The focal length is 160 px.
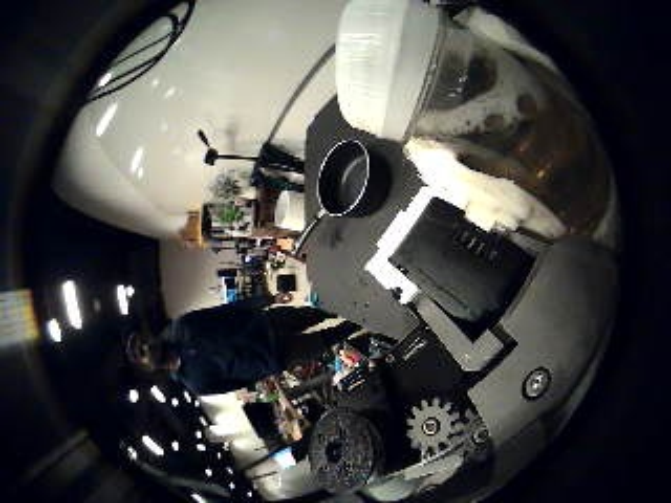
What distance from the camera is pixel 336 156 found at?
0.42 meters

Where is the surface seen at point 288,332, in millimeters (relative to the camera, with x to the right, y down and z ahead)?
(-317, 553, 978)

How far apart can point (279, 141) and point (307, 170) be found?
38.7 centimetres

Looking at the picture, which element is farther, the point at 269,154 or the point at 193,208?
the point at 193,208

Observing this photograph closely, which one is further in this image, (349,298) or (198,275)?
(198,275)

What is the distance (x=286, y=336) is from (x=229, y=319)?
0.34m

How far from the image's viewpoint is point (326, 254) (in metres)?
0.58

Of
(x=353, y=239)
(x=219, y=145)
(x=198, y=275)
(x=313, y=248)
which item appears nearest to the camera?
(x=353, y=239)

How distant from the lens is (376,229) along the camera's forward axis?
16.05 inches

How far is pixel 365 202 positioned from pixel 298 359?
941 millimetres

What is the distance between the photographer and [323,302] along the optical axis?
597 millimetres

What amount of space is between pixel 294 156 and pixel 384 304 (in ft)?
3.58

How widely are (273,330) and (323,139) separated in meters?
0.95

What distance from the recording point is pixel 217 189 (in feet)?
3.40

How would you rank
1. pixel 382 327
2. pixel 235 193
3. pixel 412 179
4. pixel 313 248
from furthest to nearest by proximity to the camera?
pixel 235 193 > pixel 313 248 > pixel 382 327 > pixel 412 179

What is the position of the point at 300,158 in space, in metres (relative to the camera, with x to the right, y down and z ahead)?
(-0.255, -0.631, 1.062)

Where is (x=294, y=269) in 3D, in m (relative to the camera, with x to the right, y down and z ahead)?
(-0.768, 0.398, 2.930)

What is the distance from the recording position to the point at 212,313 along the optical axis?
2.258 feet

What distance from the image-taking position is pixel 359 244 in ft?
1.49

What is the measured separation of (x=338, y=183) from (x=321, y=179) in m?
0.06

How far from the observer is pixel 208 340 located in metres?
0.57

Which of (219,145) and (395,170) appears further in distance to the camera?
(219,145)

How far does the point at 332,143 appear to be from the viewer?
0.56 meters
